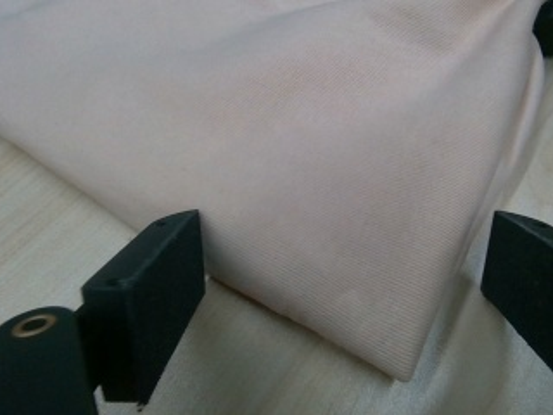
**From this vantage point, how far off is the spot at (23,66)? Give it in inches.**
Roughly 6.1 inches from the viewpoint.

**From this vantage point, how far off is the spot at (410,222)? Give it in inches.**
Roughly 3.6 inches from the viewpoint.

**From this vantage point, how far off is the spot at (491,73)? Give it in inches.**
Roughly 4.3 inches from the viewpoint.

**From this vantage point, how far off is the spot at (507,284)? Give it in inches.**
Roughly 3.1 inches from the viewpoint.

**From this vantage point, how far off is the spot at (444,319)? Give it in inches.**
Roughly 3.8 inches from the viewpoint.

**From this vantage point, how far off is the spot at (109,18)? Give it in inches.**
Roughly 6.5 inches from the viewpoint.

